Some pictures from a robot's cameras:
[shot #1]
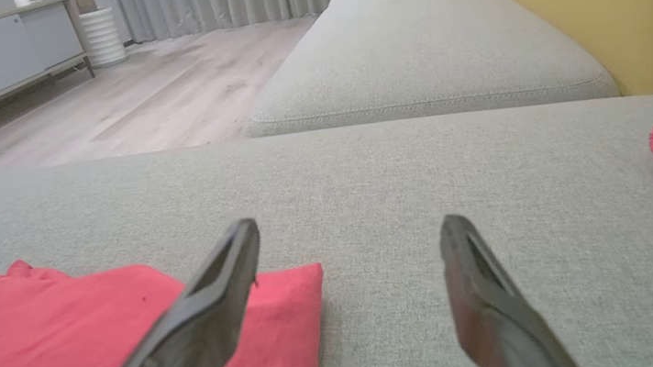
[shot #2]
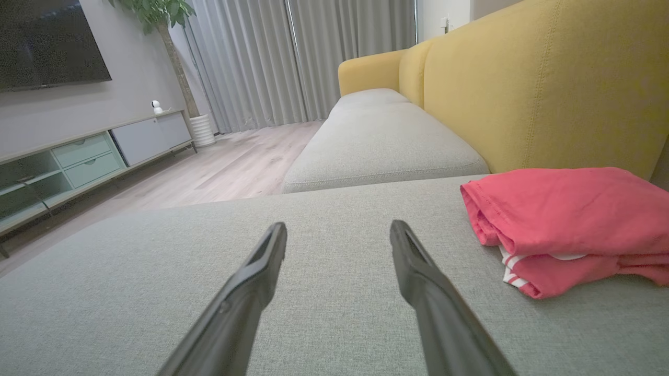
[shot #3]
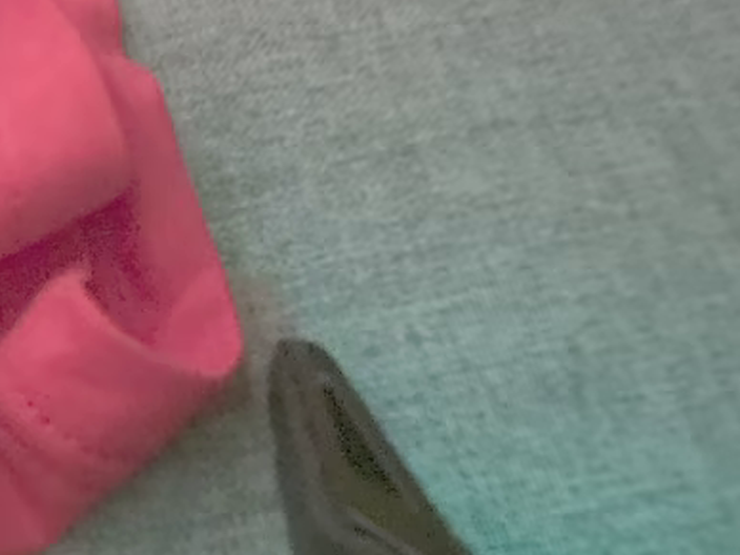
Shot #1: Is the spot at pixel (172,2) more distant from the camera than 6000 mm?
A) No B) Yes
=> A
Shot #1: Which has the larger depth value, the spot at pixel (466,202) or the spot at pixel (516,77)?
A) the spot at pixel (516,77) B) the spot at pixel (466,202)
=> A
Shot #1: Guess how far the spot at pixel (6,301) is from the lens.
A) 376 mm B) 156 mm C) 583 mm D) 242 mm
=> D
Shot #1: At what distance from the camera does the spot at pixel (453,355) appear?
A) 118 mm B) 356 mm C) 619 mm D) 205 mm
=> D
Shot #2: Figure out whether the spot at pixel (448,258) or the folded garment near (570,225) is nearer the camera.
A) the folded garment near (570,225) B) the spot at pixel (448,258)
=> A
